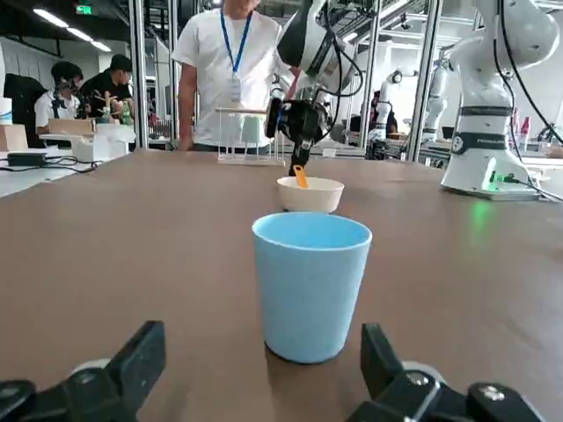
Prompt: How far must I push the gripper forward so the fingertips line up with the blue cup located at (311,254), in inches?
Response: 1.3 in

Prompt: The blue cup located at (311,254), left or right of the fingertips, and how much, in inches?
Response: 0.9 in to the right

